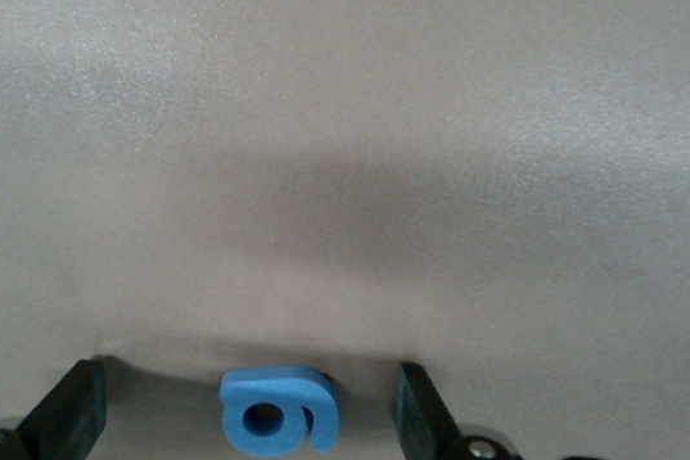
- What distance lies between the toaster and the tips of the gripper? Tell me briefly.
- I'd need a view that shows the toaster, and this one doesn't.
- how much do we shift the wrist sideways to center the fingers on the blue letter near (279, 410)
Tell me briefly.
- Probably 0.9 centimetres right.
